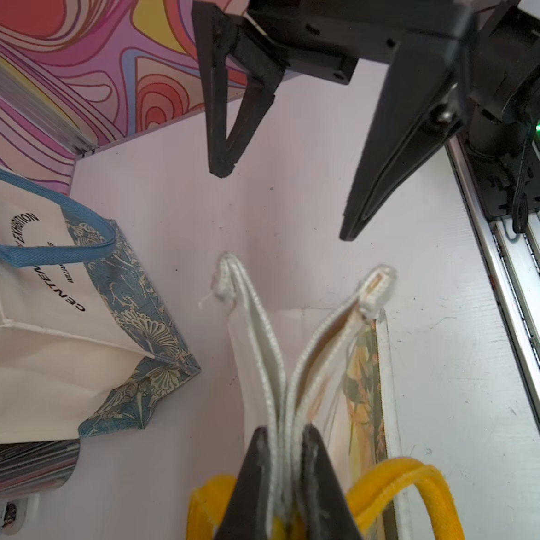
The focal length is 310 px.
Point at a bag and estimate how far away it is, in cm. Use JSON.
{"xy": [34, 344], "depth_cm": 24.4}
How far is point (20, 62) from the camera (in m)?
0.568
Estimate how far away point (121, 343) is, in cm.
31.9
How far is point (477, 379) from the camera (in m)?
0.324
